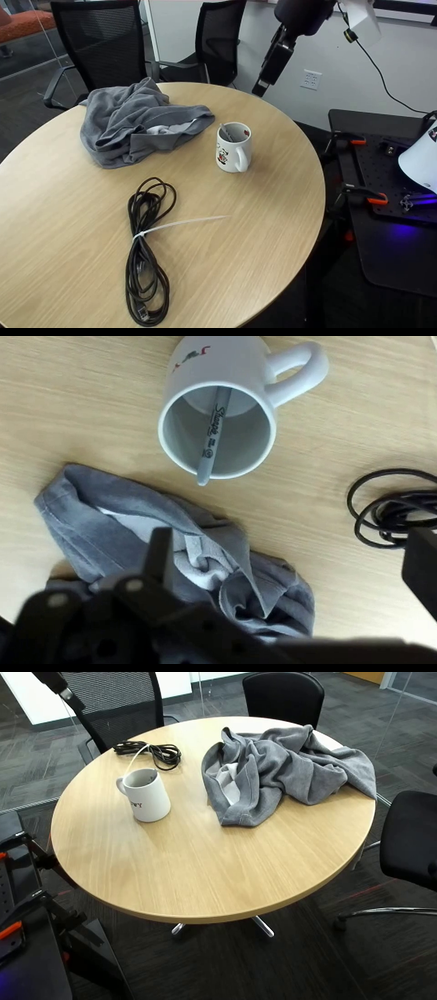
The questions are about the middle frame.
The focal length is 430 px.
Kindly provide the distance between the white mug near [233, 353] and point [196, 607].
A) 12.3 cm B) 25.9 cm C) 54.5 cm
B)
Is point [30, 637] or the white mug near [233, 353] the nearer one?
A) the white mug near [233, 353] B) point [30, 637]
B)
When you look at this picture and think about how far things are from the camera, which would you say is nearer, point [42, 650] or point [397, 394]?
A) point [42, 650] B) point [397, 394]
A)
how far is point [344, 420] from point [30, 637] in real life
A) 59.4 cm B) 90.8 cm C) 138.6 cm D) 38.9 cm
D)
